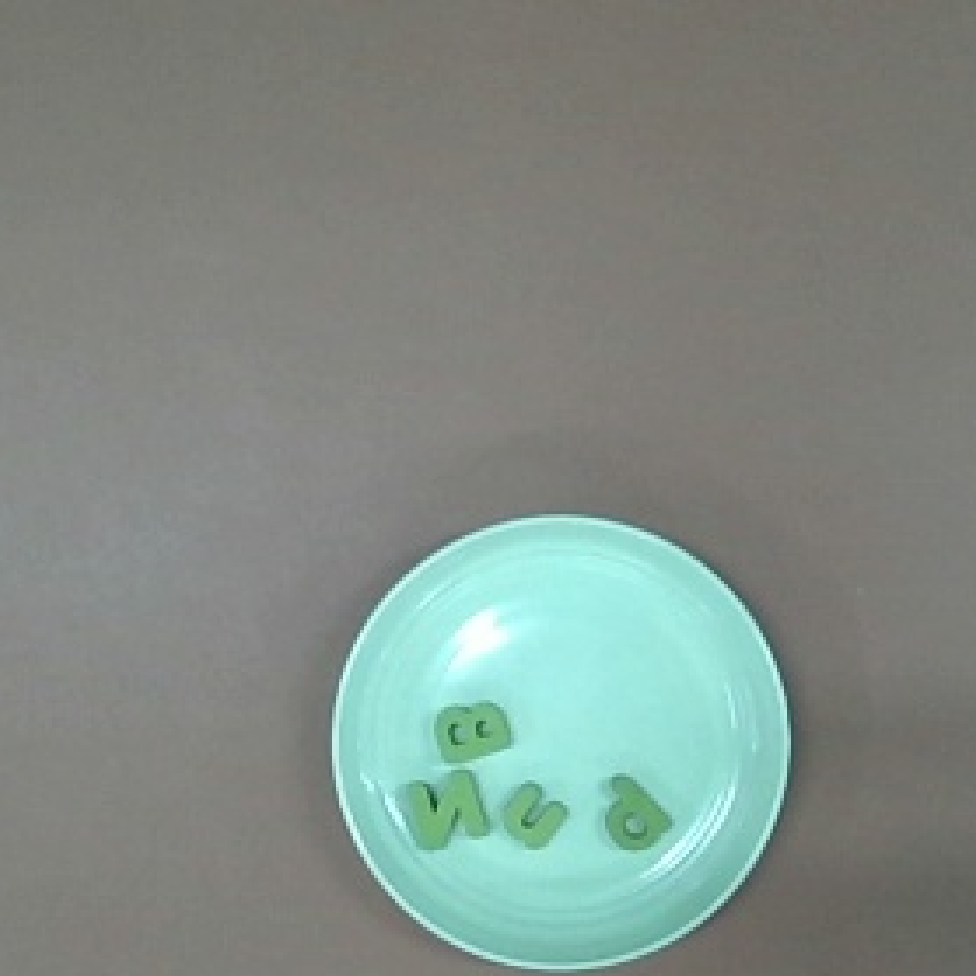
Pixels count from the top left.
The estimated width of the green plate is 20.0 cm.
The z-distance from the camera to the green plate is 61.3 cm.
